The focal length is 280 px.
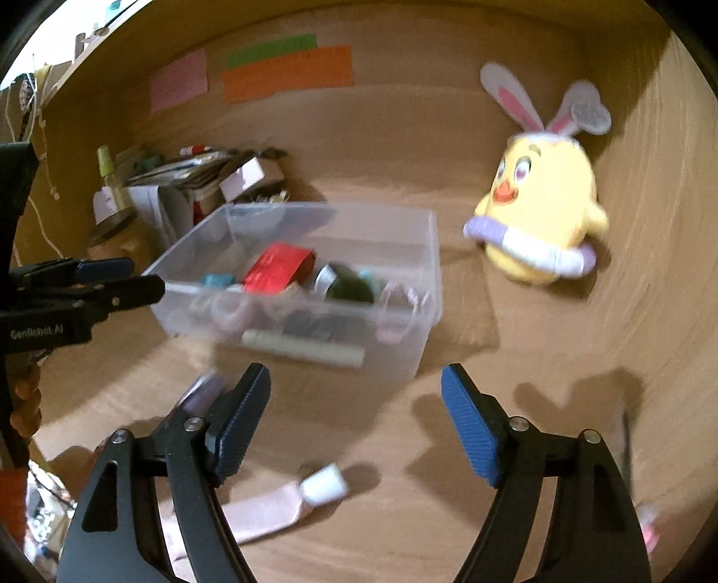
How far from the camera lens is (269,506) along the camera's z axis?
12.8cm

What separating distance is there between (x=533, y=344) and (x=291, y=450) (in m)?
0.231

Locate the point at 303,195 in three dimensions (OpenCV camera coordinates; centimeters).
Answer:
(-8.1, -16.4, 41.7)

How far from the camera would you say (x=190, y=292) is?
7.56 inches

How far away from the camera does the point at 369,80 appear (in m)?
0.286

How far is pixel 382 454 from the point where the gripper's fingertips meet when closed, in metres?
0.079

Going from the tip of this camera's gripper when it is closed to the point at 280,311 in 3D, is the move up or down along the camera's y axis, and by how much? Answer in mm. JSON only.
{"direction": "up", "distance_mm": 27}

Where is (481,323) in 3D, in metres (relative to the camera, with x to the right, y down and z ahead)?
(0.124, 0.025, 0.250)

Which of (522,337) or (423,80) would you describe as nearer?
(522,337)

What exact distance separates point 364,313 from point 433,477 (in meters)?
0.119

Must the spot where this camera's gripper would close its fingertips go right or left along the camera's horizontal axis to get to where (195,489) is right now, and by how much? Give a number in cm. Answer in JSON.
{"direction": "left", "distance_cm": 3.8}

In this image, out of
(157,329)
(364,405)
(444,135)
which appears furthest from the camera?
(444,135)

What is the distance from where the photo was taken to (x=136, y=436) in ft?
0.529

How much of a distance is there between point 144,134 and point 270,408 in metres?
0.572

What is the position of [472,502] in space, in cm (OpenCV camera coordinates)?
(7.6, 13.1, 13.0)

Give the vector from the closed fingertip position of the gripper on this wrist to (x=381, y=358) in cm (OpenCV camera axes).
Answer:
(1.9, 0.7, 6.9)

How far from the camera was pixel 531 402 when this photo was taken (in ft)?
0.588

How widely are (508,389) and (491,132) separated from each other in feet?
1.060

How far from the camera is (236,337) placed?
0.225 metres

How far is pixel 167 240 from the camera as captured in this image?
31.3 centimetres

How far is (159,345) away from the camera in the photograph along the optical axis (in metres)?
0.243

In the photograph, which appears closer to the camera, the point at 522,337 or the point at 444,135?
the point at 522,337

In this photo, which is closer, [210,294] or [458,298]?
[210,294]

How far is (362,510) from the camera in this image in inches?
5.30

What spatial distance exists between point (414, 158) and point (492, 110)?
13.7 cm

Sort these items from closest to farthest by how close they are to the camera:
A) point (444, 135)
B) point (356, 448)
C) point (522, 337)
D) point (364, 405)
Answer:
point (356, 448)
point (364, 405)
point (522, 337)
point (444, 135)

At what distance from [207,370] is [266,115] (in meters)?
0.361
